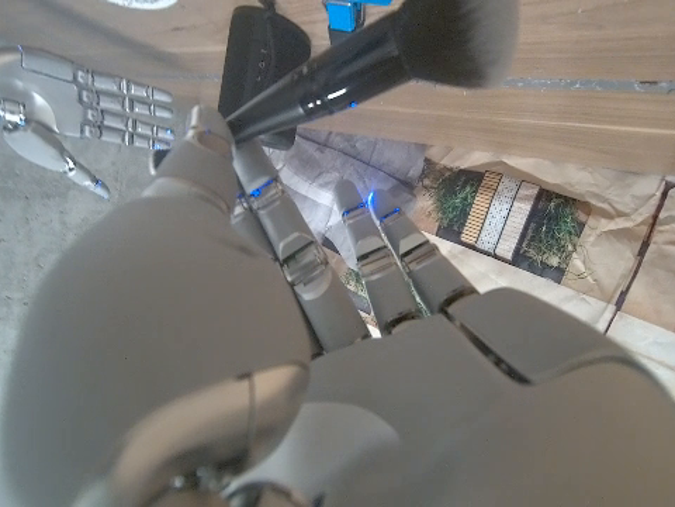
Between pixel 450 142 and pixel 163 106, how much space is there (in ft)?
1.524

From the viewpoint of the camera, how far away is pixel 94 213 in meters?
0.904

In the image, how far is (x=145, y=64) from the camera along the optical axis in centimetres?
59.1

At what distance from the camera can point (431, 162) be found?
1.978ft

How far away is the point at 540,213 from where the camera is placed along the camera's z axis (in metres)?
0.496

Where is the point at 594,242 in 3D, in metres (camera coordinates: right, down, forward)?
(0.382, -0.014, 0.456)

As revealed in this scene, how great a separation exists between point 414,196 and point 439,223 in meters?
0.070

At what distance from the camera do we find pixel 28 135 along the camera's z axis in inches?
15.55

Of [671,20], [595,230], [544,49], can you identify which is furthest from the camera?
[595,230]

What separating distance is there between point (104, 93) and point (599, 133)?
2.052 ft

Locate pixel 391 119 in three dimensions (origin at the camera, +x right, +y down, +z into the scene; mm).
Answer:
(88, -199, 510)

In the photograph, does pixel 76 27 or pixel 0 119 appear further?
pixel 76 27

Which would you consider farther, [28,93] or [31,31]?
[31,31]

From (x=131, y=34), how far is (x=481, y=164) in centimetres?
56.9

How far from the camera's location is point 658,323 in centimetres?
41.1

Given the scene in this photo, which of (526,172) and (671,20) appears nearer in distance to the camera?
(671,20)

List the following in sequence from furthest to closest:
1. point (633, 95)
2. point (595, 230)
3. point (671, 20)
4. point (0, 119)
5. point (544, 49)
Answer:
point (595, 230), point (0, 119), point (633, 95), point (544, 49), point (671, 20)

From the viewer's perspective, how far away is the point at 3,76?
0.373 m

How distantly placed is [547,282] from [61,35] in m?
0.898

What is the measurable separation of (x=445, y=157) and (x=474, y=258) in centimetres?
18.2

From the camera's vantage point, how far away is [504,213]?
523 mm

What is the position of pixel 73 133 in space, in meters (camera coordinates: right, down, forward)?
(-0.350, -0.146, 0.433)

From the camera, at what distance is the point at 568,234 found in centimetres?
47.3
